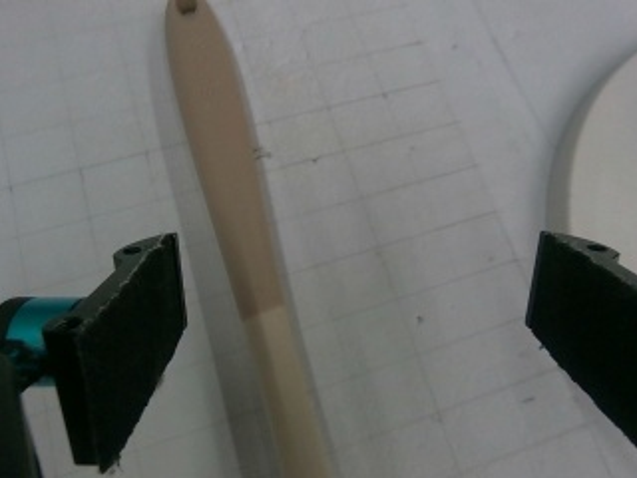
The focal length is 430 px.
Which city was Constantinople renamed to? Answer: Istanbul
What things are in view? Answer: A two-tone wooden handle, black gripper jaws, a pale round-edged object
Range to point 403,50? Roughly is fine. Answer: 179 millimeters.
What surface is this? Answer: It is a flat, whitish surface with a faint grid of lines and a few small dark specks.
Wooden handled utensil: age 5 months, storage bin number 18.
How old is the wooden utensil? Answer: The wooden utensil is 5 months old.
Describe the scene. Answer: A long wooden handle, darker brown at its holed end and paler further down, lies on a whitish surface marked with a faint grid. Two black gripper jaws come in from the left and right, with a teal part beside the left one. Part of a pale, round-edged object shows at the right.
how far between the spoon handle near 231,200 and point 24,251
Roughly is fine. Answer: 74 millimeters.
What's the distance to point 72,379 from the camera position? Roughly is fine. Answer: 62 millimeters.
